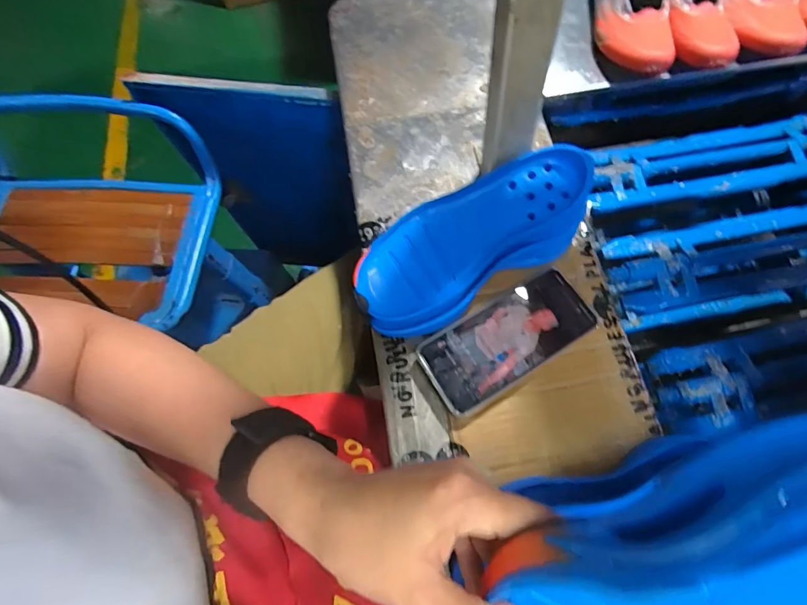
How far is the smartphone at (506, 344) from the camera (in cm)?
40.4
